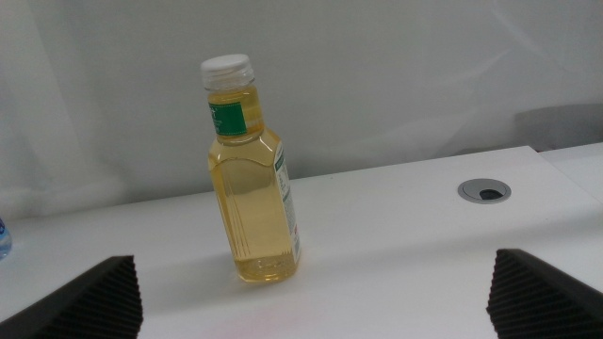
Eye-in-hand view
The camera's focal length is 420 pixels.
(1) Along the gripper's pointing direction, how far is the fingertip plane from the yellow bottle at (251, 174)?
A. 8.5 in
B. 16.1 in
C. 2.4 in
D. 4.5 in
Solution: A. 8.5 in
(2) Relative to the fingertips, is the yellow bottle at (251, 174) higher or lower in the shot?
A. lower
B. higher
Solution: B. higher
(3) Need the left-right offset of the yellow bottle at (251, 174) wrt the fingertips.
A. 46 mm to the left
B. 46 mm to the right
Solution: A. 46 mm to the left
